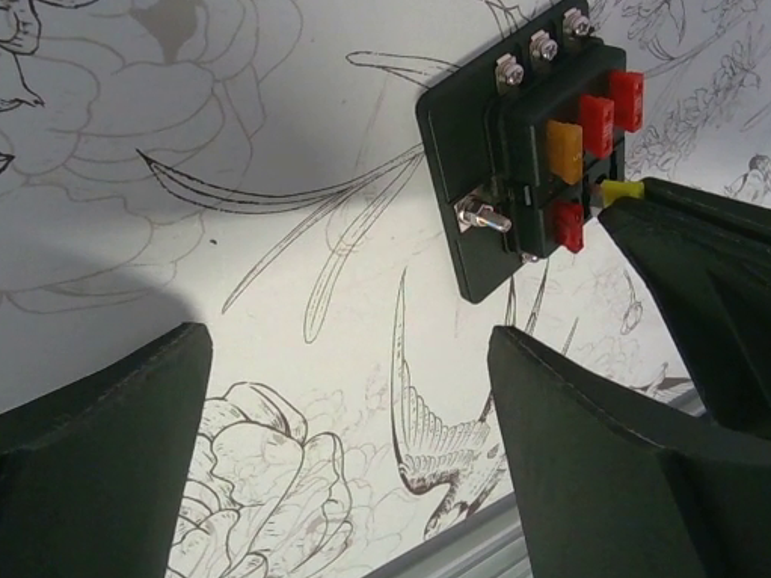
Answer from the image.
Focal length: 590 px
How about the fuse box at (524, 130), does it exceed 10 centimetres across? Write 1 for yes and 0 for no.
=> 0
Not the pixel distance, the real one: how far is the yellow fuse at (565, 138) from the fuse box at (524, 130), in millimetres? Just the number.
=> 12
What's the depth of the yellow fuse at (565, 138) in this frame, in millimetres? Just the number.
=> 170
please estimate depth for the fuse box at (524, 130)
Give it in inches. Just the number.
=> 6.7
